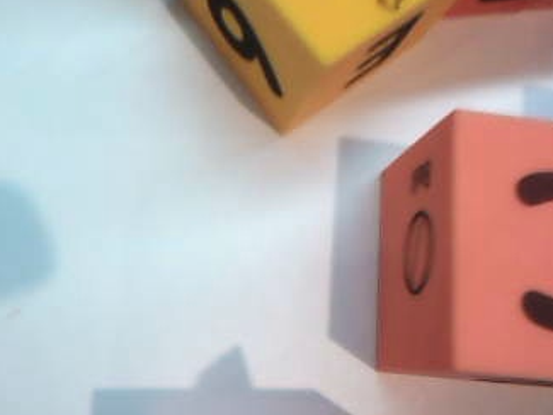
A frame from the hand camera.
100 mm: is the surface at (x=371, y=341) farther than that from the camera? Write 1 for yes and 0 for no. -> 1
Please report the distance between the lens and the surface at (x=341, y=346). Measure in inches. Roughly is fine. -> Depth: 7 in.
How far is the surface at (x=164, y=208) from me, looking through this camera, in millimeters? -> It's 189 mm away.
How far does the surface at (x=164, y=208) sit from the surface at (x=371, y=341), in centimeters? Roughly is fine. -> They're about 6 cm apart.
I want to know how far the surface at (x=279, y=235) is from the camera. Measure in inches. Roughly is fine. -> The depth is 8 in.
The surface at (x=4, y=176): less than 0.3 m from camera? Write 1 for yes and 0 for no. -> 1
